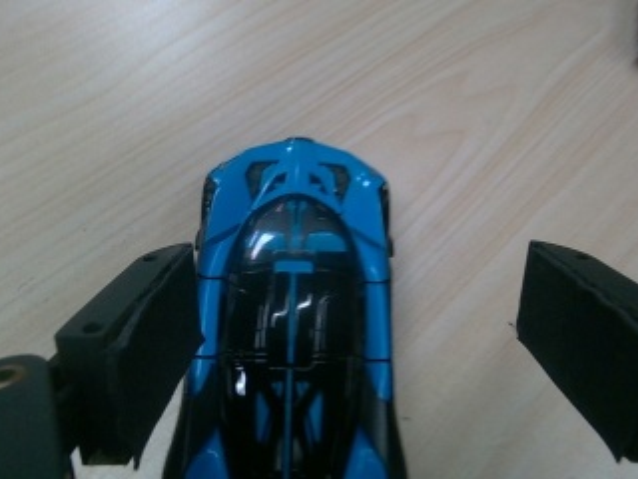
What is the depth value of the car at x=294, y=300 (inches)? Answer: 5.2 inches
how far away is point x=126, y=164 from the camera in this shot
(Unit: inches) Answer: 7.2 inches
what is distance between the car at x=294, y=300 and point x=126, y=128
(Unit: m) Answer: 0.118 metres
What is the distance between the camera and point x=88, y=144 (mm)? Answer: 186 millimetres
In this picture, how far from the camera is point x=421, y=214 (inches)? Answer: 7.1 inches
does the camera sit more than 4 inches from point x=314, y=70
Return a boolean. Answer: True
